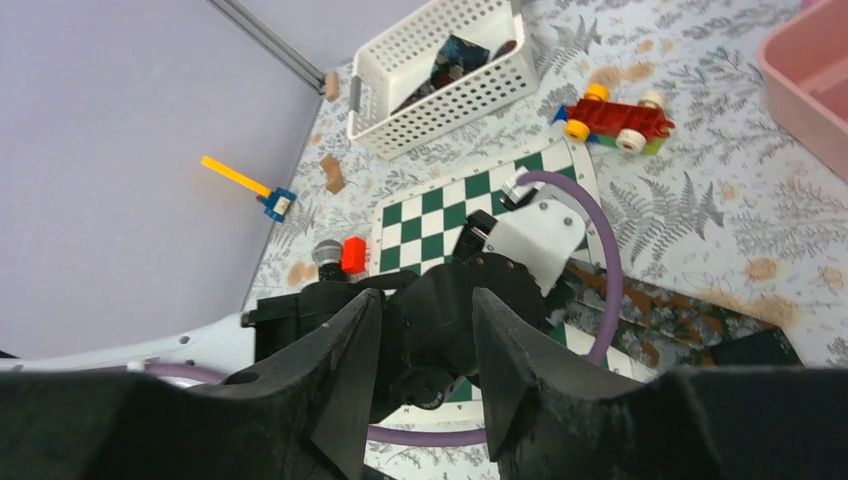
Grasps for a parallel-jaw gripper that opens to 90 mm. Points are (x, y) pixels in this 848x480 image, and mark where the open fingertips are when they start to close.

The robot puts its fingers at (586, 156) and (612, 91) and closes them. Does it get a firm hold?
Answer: Yes

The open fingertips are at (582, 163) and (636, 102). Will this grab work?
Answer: Yes

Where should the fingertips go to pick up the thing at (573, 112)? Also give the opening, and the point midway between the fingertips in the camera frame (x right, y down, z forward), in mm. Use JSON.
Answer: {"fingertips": [[592, 158], [623, 93]], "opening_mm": 88, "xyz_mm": [205, -136, 490]}

